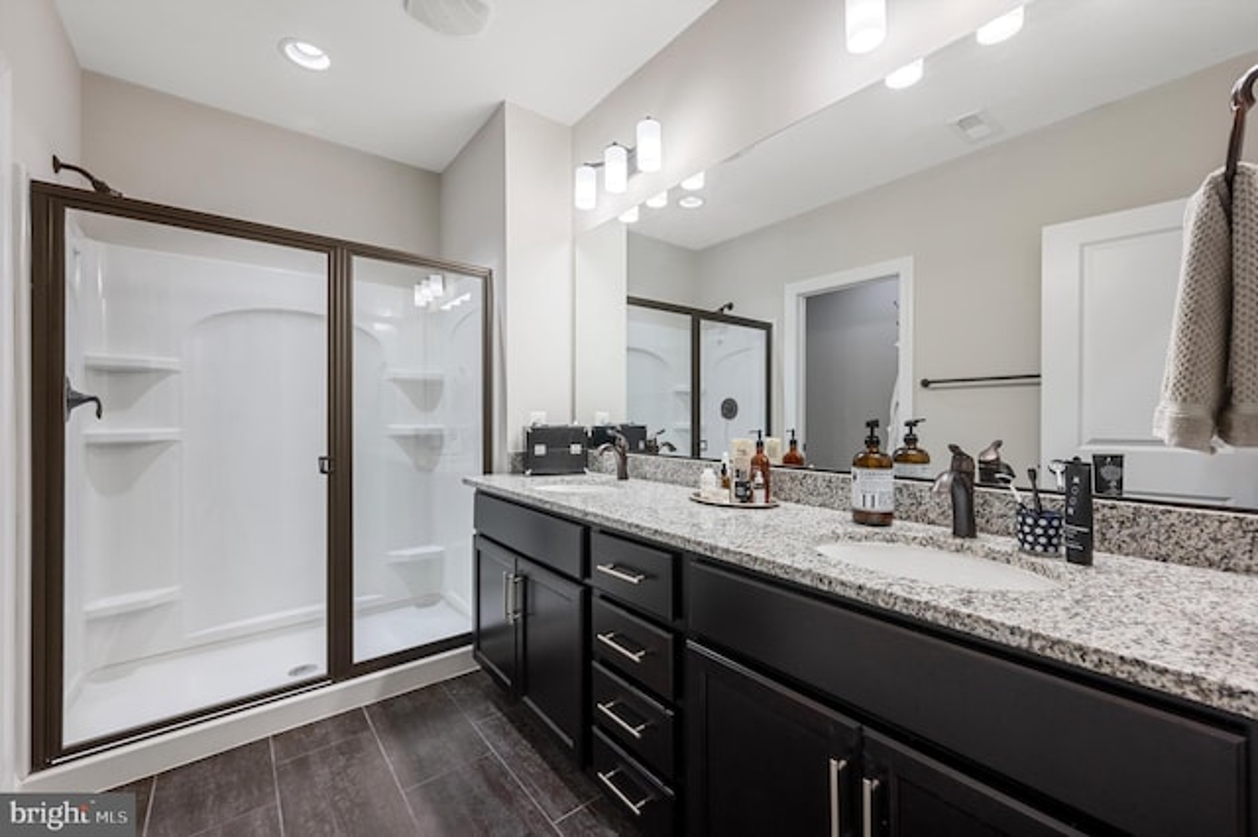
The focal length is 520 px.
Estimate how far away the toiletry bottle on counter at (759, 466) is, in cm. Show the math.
Edges: (760, 430), (762, 501)
Real size ≈ 20.7 cm
Size in the image = sqrt((762 - 760)^2 + (501 - 430)^2) = 71 px
Distance from the camera = focal length * real size / size in the image = 520 * 20.7 / 71 = 151.6 cm
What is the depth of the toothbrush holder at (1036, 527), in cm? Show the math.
Edges: (1044, 509), (1044, 556)
Real size ≈ 8.8 cm
Size in the image = 556 - 509 = 47 px
Distance from the camera = focal length * real size / size in the image = 520 * 8.8 / 47 = 97.4 cm
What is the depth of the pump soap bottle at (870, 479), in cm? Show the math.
Edges: (872, 419), (872, 526)
Real size ≈ 25.2 cm
Size in the image = 526 - 419 = 107 px
Distance from the camera = focal length * real size / size in the image = 520 * 25.2 / 107 = 122.5 cm
